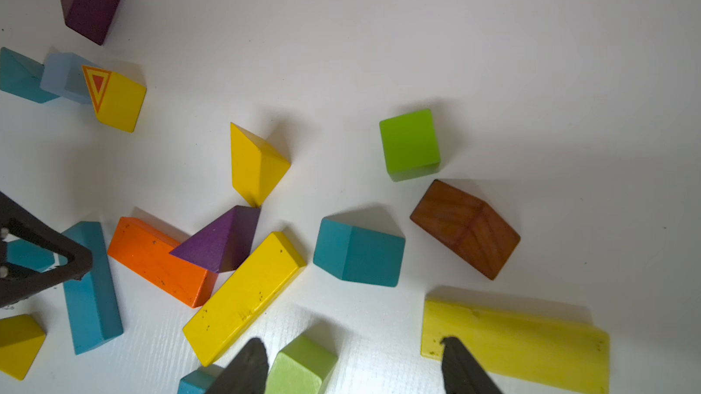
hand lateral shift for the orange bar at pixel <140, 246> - 16 centimetres left
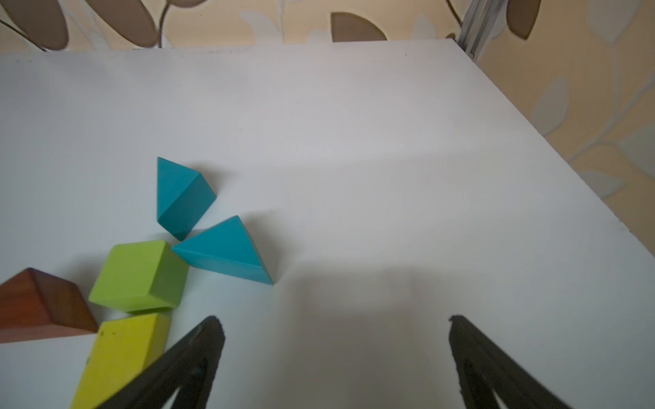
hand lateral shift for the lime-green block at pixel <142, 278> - 11 centimetres left
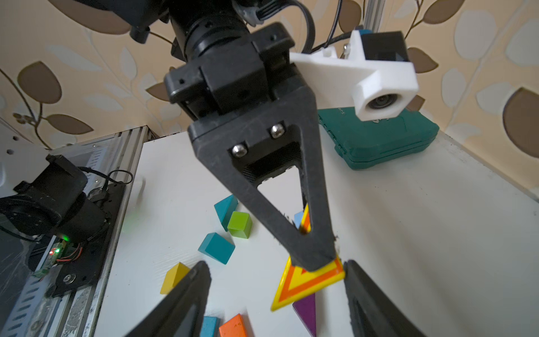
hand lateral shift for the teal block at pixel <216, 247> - 9 centimetres left
